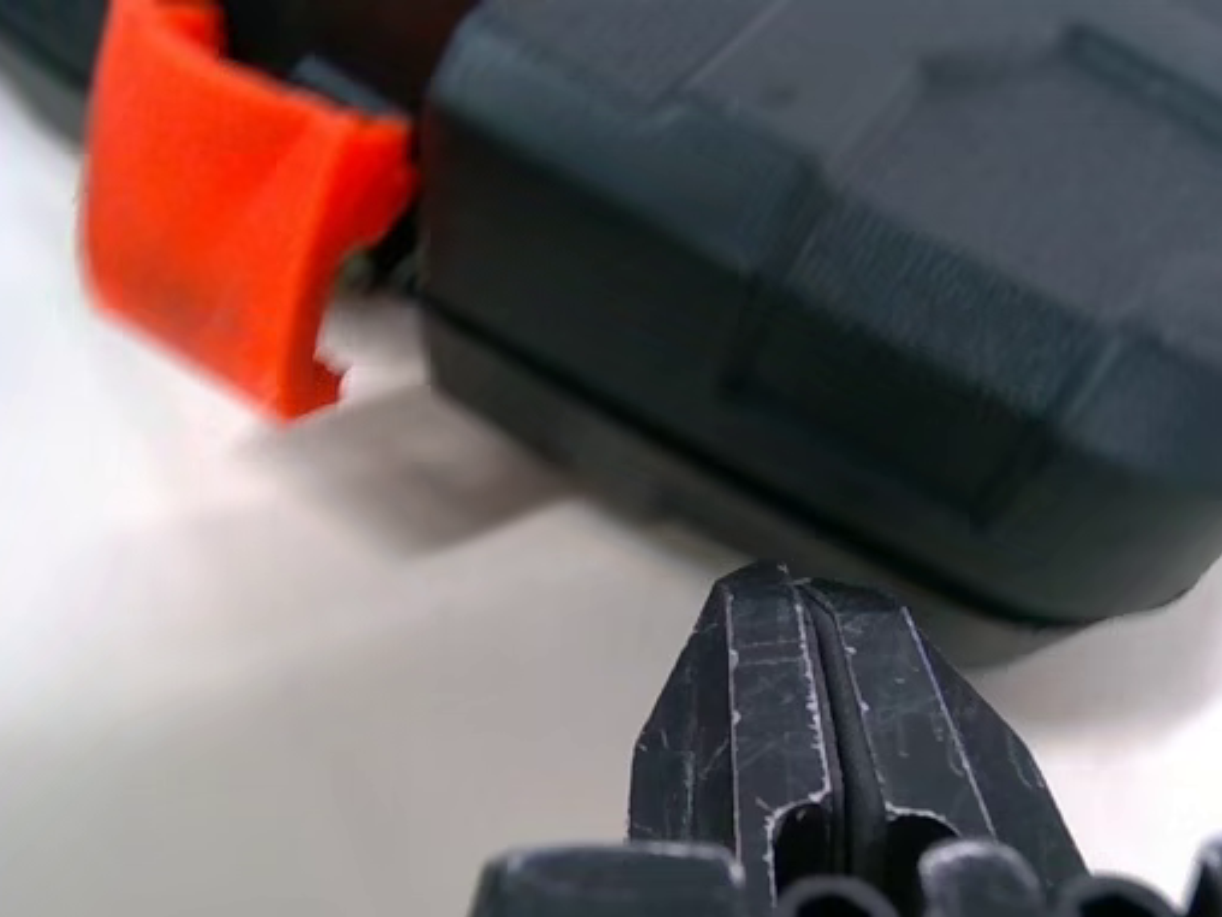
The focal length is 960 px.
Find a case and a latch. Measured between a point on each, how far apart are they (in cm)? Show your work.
Case: pixel (932, 265), depth ≈ 8.5 cm
Latch: pixel (222, 217), depth ≈ 9.5 cm
Difference across the image ≈ 7.0 cm
Depth difference = 9.5 − 8.5 = 1.0 cm
Total distance = √(difference across the image² + depth difference²) = √(7.0² + 1.0²) = 7.1 cm
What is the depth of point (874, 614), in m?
0.080
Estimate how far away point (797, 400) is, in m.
0.094
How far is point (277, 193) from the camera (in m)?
0.092
